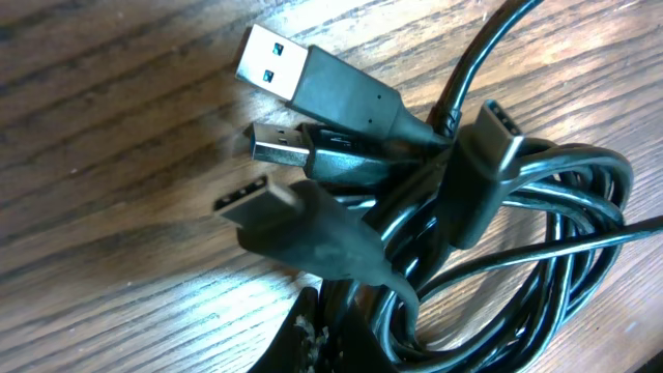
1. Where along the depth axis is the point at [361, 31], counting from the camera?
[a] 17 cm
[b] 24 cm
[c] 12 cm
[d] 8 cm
d
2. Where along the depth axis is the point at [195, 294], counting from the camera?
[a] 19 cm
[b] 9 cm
b
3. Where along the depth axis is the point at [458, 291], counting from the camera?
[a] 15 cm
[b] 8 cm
a
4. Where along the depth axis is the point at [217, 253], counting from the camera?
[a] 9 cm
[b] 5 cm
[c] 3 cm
a
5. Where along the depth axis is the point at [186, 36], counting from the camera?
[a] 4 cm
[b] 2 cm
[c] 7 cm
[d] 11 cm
c
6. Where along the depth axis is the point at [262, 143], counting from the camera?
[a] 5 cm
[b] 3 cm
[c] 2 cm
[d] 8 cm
d
